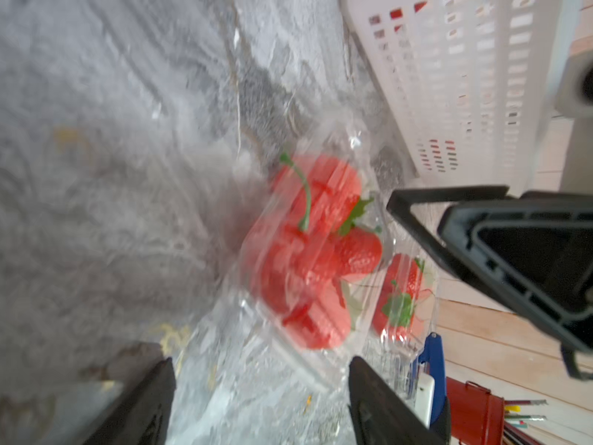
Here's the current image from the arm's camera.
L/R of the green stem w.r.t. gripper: right
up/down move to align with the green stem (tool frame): up: 57 millimeters
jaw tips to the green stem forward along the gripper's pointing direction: 78 millimeters
